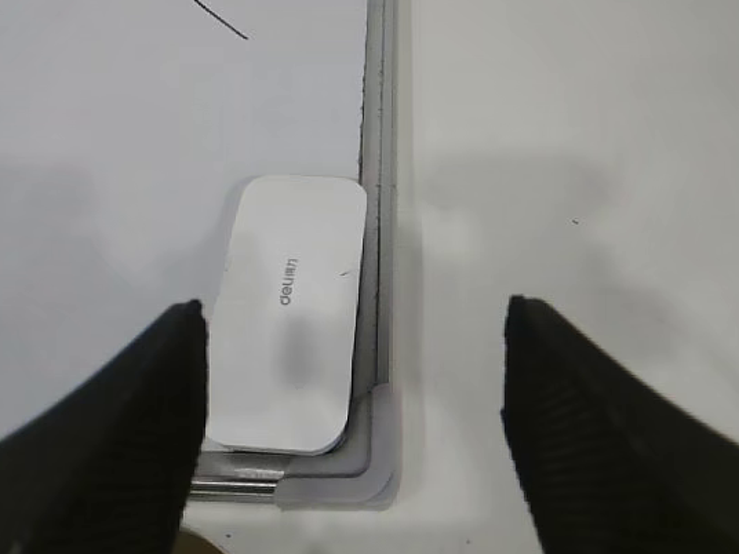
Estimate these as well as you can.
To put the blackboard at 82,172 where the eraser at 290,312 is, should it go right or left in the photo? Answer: right
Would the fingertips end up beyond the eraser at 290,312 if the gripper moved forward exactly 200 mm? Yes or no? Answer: yes
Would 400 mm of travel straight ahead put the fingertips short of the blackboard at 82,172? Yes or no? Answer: no
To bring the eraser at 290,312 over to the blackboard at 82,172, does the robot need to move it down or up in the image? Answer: up
